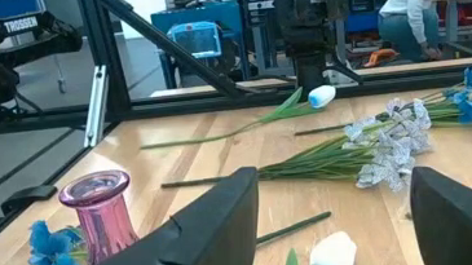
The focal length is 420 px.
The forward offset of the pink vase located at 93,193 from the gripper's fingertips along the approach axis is 9 cm.
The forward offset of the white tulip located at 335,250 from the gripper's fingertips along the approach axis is 17 cm.
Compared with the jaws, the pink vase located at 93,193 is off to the left.
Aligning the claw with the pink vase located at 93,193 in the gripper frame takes 12 cm to the left and 6 cm down.
